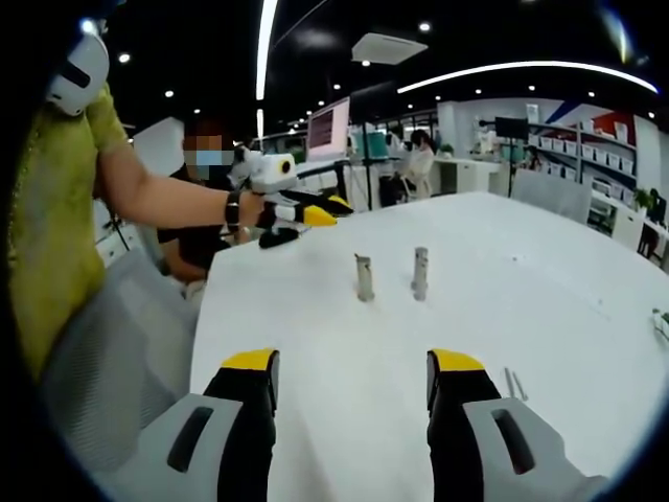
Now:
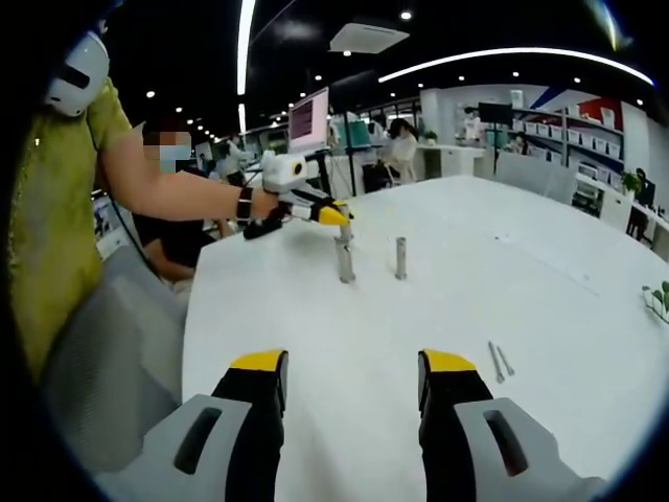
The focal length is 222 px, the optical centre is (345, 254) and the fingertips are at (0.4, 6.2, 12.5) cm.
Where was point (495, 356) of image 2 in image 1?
[510, 381]
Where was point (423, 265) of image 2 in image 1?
[441, 284]
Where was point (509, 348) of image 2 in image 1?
[523, 373]
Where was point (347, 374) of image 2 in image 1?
[359, 393]
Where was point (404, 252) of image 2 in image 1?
[423, 262]
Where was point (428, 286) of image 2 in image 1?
[445, 306]
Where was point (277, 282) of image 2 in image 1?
[291, 292]
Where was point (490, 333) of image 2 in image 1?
[504, 355]
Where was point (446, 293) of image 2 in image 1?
[464, 315]
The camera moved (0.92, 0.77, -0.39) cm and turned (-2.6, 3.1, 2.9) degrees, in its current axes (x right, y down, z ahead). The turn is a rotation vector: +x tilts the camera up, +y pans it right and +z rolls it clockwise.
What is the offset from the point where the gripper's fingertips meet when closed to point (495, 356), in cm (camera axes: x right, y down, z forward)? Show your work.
Match in image 1: (510, 381)
Lens distortion: too large to triangulate
Depth by eye ~ 17.6 cm
Right of the camera ~ 15.7 cm
Down from the camera ~ 10.6 cm
Offset = (right, down, depth) - fingertips = (15.7, 10.6, 17.6) - (0.4, 6.2, 12.5) = (15.3, 4.4, 5.1) cm
Between the fingers? no
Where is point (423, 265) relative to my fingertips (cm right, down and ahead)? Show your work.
Match in image 1: (441, 284)
Lens distortion: small
With the camera's turn undone = (441, 284) rotated by (2.6, -3.1, -2.9) degrees = (428, 269)
Shift in x = 428 - 423 = 5 px, too small to triangulate
Depth by eye ~ 34.4 cm
Right of the camera ~ 12.6 cm
Down from the camera ~ 1.7 cm
Offset = (right, down, depth) - fingertips = (12.6, 1.7, 34.4) - (0.4, 6.2, 12.5) = (12.2, -4.5, 21.9) cm
Between the fingers? no
